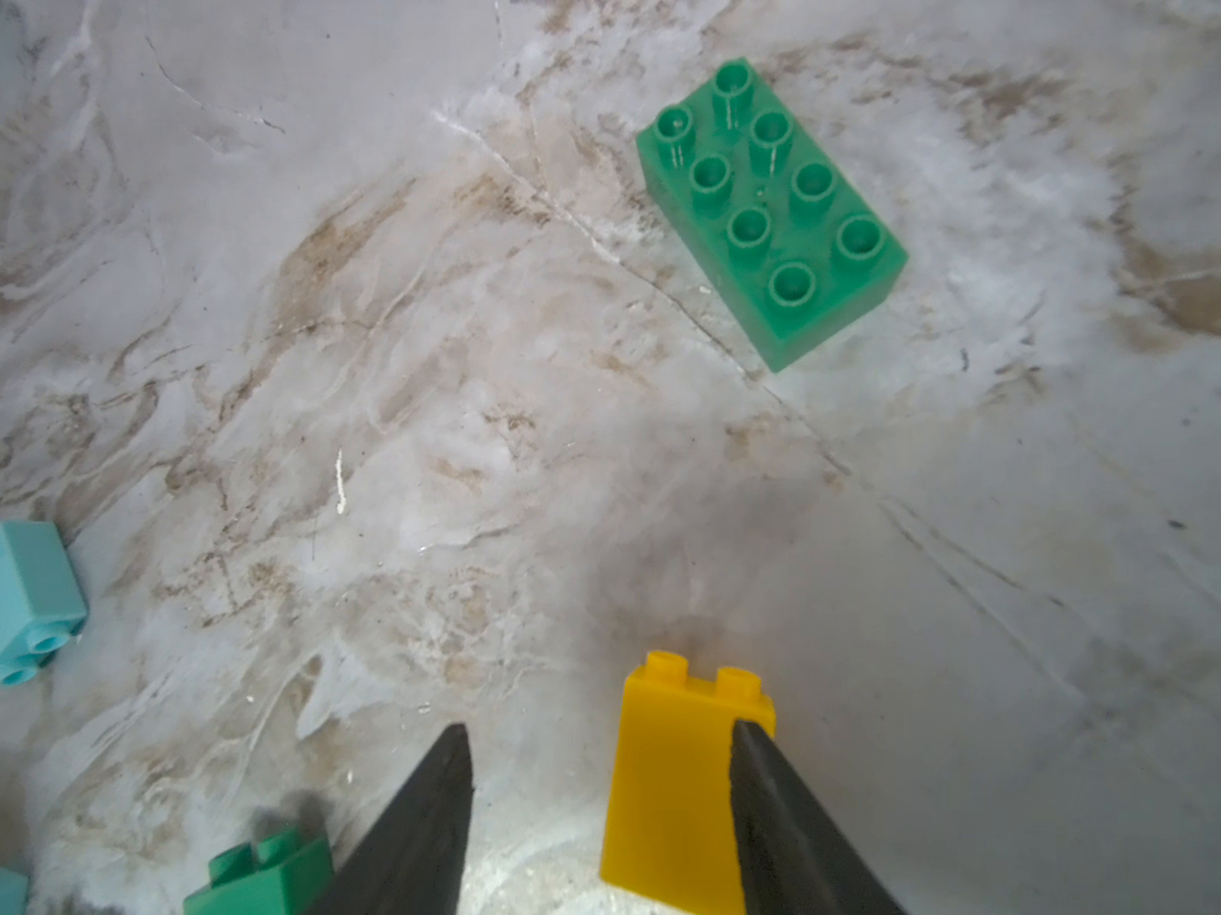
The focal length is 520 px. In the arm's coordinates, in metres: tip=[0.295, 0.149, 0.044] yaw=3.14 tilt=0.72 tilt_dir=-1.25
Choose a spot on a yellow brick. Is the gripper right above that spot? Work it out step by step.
Yellow brick: at (674, 781)
Going straight down, the gripper lands at: (627, 728)
Error right in the image ≈ 0.010 m
Error up in the image ≈ -0.008 m
Image right, in the arm's axes = (cos(yaw), sin(yaw)) = (cos(3.14), sin(3.14)) = (-1.000, 0.002)
Image up, in the arm's axes = (-sin(yaw), cos(yaw)) = (-0.002, -1.000)
Move = error right × image right + error up × image up = 0.010 × (-1.000, 0.002) + (-0.008) × (-0.002, -1.000) = (-0.010, 0.008) m
New position = tip + move = (0.295, 0.149) + (-0.010, 0.008) = (0.285, 0.157) m
Length of the move = √((-0.010)² + 0.008²) = 0.013 m
Lined up (within 0.02 m)? 0.013 < 0.02, so yes
